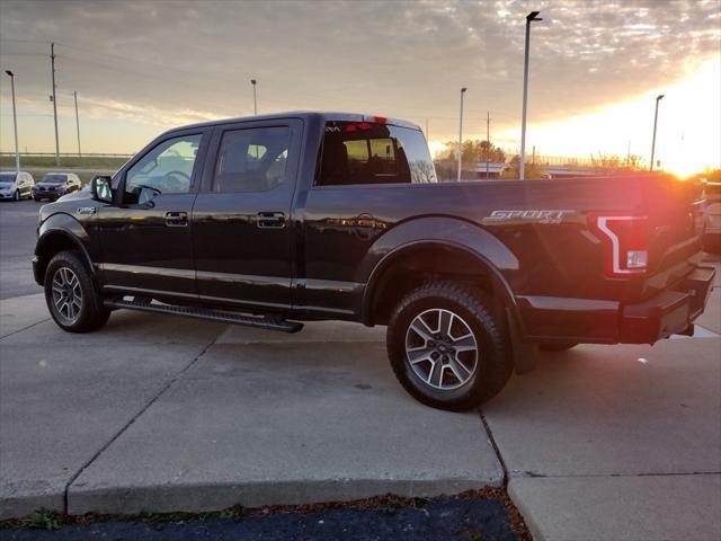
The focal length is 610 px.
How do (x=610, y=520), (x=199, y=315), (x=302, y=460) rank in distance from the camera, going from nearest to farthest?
(x=610, y=520)
(x=302, y=460)
(x=199, y=315)

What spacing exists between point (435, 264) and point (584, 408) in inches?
55.4

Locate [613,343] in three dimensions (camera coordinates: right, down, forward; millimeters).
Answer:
(1453, 417, 3498)

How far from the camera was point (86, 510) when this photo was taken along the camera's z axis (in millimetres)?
3057

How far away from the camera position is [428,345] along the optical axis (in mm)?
4125

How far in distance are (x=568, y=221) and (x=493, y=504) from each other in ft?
5.18

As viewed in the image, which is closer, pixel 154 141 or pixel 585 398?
pixel 585 398

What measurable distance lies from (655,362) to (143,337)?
4.67 meters

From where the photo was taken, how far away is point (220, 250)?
4953mm

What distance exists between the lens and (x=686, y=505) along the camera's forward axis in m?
2.93

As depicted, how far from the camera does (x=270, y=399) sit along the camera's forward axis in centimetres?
428

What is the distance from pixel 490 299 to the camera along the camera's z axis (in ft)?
13.0

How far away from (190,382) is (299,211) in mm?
1541

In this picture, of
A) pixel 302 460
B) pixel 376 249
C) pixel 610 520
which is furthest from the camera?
pixel 376 249

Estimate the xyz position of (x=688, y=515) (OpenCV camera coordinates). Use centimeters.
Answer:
(153, 114, 284)

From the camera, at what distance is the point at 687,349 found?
5.42 metres

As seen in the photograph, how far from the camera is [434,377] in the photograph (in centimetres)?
412

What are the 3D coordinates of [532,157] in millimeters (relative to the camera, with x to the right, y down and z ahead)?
(16894, -11134, 59875)

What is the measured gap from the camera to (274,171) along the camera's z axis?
15.6ft

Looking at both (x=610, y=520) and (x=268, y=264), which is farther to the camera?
(x=268, y=264)

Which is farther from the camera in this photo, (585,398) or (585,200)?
(585,398)

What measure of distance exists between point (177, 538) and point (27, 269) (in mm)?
9248

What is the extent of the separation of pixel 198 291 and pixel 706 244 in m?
9.92
